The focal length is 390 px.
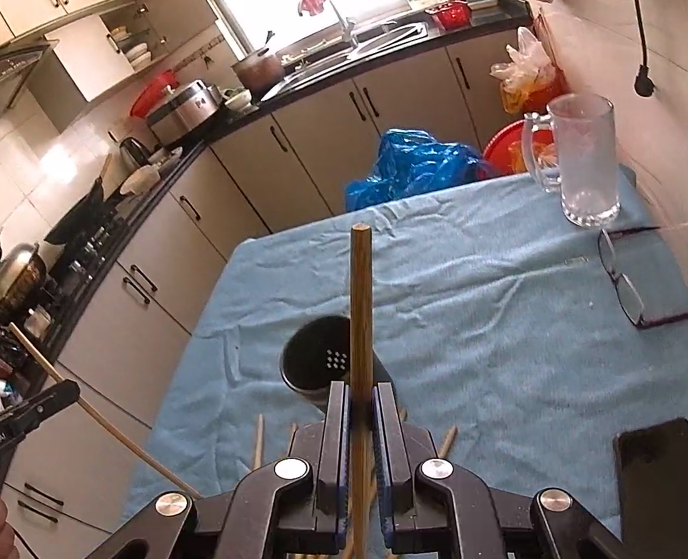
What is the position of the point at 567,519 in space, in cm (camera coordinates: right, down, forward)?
(4.4, 4.7, 5.6)

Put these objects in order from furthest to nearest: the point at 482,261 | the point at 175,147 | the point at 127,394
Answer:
the point at 175,147, the point at 127,394, the point at 482,261

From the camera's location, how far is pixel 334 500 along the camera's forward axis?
0.073 metres

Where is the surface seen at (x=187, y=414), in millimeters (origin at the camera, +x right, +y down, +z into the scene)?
(-221, 188, 484)

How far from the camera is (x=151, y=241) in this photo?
4.048 feet

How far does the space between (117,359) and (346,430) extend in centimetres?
117.3

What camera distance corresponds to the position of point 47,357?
0.799 metres

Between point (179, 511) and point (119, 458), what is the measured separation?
1.183 meters

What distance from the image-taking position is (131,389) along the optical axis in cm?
103.7

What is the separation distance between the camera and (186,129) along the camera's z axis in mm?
1499

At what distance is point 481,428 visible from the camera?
0.312 m

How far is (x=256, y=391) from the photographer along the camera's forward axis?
1.515 feet

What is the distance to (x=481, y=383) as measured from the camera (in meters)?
0.342

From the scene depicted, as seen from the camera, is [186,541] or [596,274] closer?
[186,541]

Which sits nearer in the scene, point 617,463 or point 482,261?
point 617,463

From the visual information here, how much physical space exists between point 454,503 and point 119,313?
123.4 centimetres

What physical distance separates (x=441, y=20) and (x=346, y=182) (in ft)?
2.629

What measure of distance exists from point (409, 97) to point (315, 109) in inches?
14.52

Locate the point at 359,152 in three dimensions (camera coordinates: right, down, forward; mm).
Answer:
(63, -520, 1512)

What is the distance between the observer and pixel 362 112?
54.45 inches

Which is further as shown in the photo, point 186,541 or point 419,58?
point 419,58

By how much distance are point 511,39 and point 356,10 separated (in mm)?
887

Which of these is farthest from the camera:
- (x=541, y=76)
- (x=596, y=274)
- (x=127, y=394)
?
(x=127, y=394)
